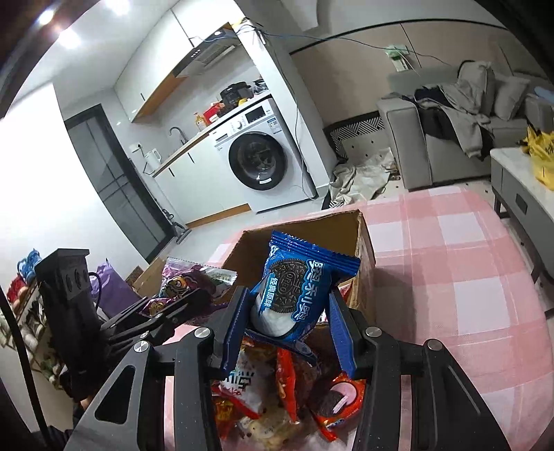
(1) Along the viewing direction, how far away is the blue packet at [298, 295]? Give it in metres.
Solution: Around 0.11m.
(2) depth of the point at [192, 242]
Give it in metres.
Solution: Around 2.89m.
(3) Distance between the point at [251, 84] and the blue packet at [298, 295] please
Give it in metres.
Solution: Around 2.95m.
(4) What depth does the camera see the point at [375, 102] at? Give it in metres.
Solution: Around 2.16m.
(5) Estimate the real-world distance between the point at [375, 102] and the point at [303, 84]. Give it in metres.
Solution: Around 0.95m.
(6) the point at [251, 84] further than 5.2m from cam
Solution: No.
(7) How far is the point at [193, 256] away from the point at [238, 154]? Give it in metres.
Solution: Around 1.36m.
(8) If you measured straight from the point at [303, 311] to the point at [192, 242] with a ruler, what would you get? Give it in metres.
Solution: Around 3.10m.
